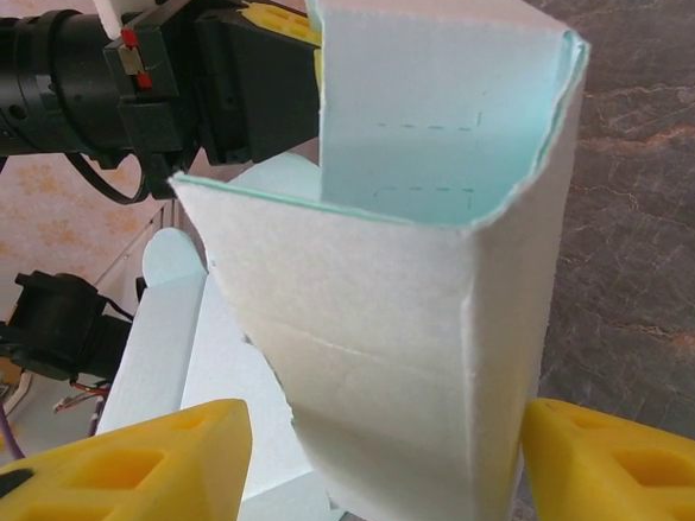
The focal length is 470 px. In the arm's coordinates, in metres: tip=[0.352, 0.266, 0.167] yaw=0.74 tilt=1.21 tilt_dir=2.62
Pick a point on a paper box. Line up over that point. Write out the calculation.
Paper box: pixel (386, 273)
Where the gripper would land: (386, 421)
Offset right in the picture: about 0.030 m
Offset up in the picture: about 0.002 m
Picture right, in the arm's axes = (cos(yaw), sin(yaw)) = (cos(0.74), sin(0.74)) = (0.738, 0.674)
Picture up, in the arm's axes = (-sin(yaw), cos(yaw)) = (-0.674, 0.738)
Move = offset right * picture right + offset up * picture up = 0.030 * (0.738, 0.674) + 0.002 * (-0.674, 0.738) = (0.021, 0.022) m
Target = tip + move = (0.352, 0.266) + (0.021, 0.022) = (0.373, 0.288) m
Distance to move = sqrt(0.021^2 + 0.022^2) = 0.030 m
Lined up to begin with (within 0.02 m)? 0.030 >= 0.02, so no
